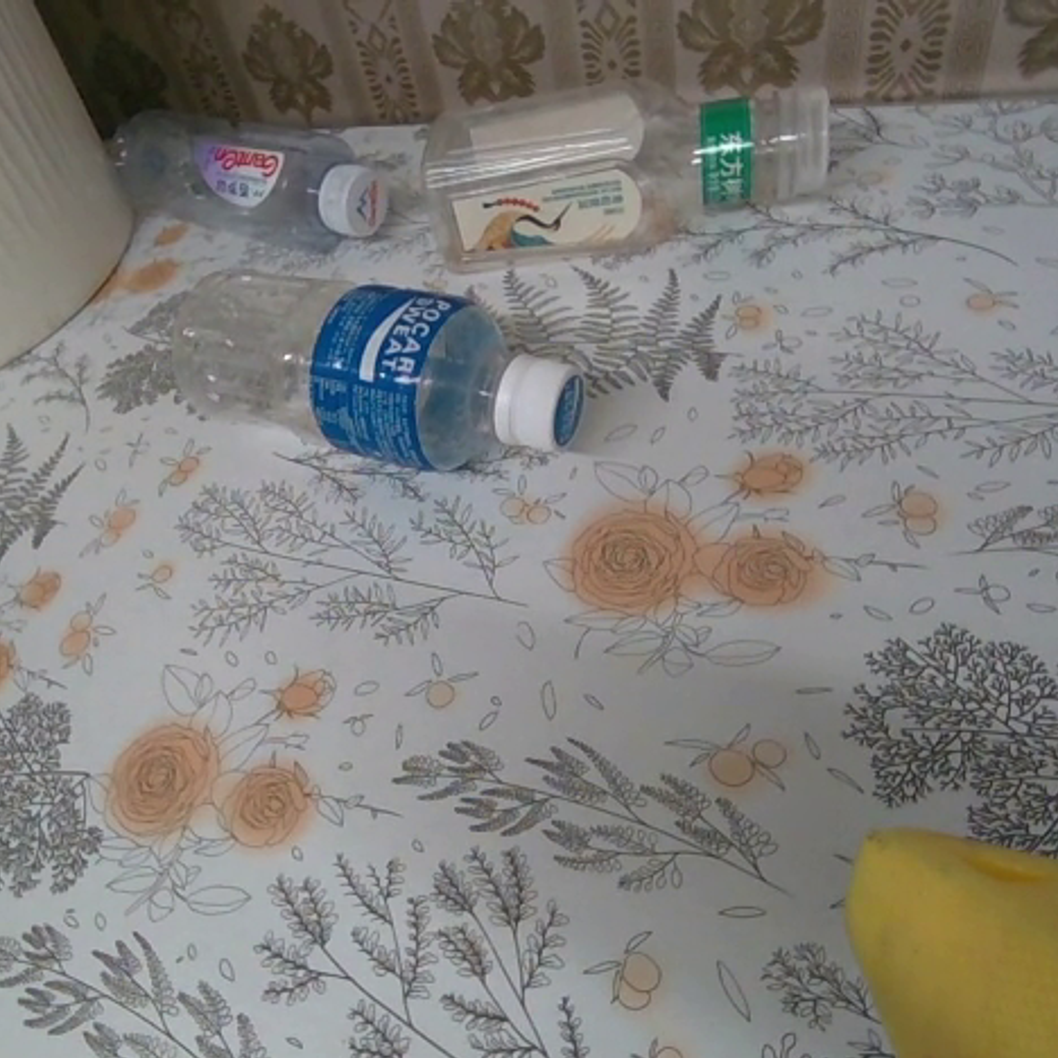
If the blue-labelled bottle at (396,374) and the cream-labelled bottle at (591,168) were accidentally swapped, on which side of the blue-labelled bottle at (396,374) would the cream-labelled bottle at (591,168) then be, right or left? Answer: Left.
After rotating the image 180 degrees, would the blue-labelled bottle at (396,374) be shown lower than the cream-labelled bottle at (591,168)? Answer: No.
